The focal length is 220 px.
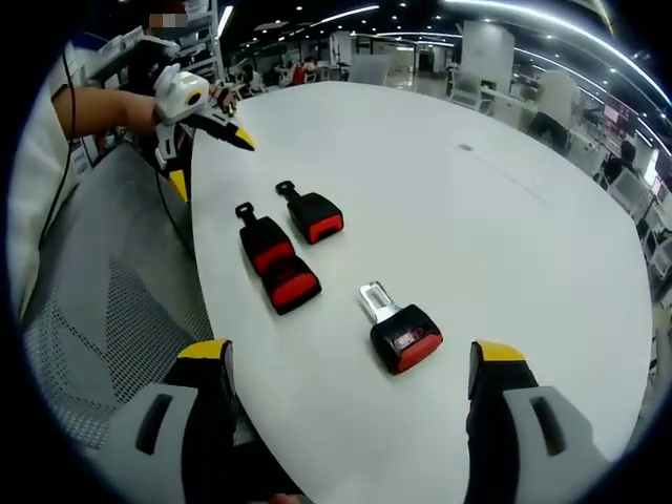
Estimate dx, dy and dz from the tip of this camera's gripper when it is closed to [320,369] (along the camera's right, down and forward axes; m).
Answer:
(-0.022, 0.040, 0.051)

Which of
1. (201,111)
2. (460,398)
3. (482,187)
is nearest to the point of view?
(460,398)

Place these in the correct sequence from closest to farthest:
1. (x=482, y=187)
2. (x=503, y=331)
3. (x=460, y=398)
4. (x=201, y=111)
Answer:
(x=460, y=398) → (x=503, y=331) → (x=201, y=111) → (x=482, y=187)

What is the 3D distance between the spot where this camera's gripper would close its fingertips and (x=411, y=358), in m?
0.068

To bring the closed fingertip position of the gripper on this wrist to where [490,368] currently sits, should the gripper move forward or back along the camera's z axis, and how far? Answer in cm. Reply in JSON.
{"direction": "back", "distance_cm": 5.4}

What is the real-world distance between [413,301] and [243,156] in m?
0.493

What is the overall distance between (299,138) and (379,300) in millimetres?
467

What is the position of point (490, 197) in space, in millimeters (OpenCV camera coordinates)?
(281, -104, 343)

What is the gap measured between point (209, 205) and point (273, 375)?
0.321 metres

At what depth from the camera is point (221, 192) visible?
0.373 meters

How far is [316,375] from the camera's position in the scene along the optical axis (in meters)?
0.172

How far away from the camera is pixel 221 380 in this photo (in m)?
0.071

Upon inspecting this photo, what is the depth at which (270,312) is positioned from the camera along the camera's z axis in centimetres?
21.5

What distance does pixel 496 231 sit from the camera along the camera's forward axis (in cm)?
28.6

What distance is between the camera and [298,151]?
45.5cm

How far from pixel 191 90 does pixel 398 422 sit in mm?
482

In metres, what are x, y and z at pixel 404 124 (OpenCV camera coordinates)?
(0.183, -0.374, 0.552)

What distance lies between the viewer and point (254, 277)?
244mm

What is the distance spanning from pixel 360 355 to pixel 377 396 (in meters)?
0.041

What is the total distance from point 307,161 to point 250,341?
36.3 centimetres

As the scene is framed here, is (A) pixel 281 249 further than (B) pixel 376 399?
Yes

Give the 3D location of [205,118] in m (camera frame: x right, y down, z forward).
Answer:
(-0.219, -0.217, 0.259)

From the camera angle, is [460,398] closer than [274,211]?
Yes

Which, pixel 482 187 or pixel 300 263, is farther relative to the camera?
pixel 482 187

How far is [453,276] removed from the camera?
0.236m

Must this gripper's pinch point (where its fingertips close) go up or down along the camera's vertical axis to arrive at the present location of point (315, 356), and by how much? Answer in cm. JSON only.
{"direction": "down", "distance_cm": 3.1}

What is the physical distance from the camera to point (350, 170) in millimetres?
397
